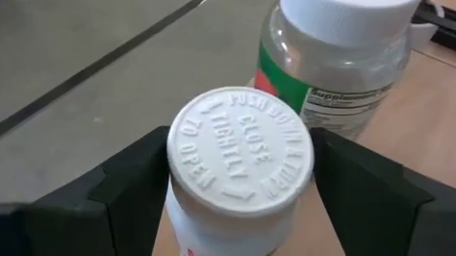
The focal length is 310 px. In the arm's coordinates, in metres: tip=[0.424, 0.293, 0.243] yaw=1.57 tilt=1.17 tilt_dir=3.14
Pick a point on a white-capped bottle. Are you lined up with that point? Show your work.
White-capped bottle: at (239, 149)
Going straight down, the gripper lands at: (242, 140)
Error right in the image ~ -0.003 m
Error up in the image ~ -0.016 m
Image right, in the arm's axes = (cos(yaw), sin(yaw)) = (cos(1.57), sin(1.57)) = (0.001, 1.000)
Image up, in the arm's axes = (-sin(yaw), cos(yaw)) = (-1.000, 0.001)
Move = error right * image right + error up * image up = -0.003 * (0.001, 1.000) + (-0.016) * (-1.000, 0.001) = (0.016, -0.003) m
New position = tip + move = (0.424, 0.293) + (0.016, -0.003) = (0.440, 0.290) m
Distance to move = sqrt(0.016**2 + (-0.003)**2) = 0.016 m
Lined up (within 0.02 m)? 0.016 < 0.02, so yes
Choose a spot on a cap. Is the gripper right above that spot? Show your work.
Cap: at (239, 197)
Going straight down, the gripper lands at: (242, 140)
Error right in the image ~ -0.004 m
Error up in the image ~ -0.029 m
Image right, in the arm's axes = (cos(yaw), sin(yaw)) = (cos(1.57), sin(1.57)) = (0.001, 1.000)
Image up, in the arm's axes = (-sin(yaw), cos(yaw)) = (-1.000, 0.001)
Move = error right * image right + error up * image up = -0.004 * (0.001, 1.000) + (-0.029) * (-1.000, 0.001) = (0.029, -0.004) m
New position = tip + move = (0.424, 0.293) + (0.029, -0.004) = (0.453, 0.289) m
Distance to move = sqrt(0.029**2 + (-0.004)**2) = 0.029 m
Lined up (within 0.02 m)? 0.029 >= 0.02, so no
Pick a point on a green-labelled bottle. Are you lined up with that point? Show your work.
Green-labelled bottle: at (341, 35)
Going straight down, the gripper lands at: (242, 140)
Error right in the image ~ 0.035 m
Error up in the image ~ 0.025 m
Image right, in the arm's axes = (cos(yaw), sin(yaw)) = (cos(1.57), sin(1.57)) = (0.001, 1.000)
Image up, in the arm's axes = (-sin(yaw), cos(yaw)) = (-1.000, 0.001)
Move = error right * image right + error up * image up = 0.035 * (0.001, 1.000) + 0.025 * (-1.000, 0.001) = (-0.025, 0.035) m
New position = tip + move = (0.424, 0.293) + (-0.025, 0.035) = (0.399, 0.328) m
Distance to move = sqrt((-0.025)**2 + 0.035**2) = 0.043 m
Lined up (within 0.02 m)? 0.043 >= 0.02, so no
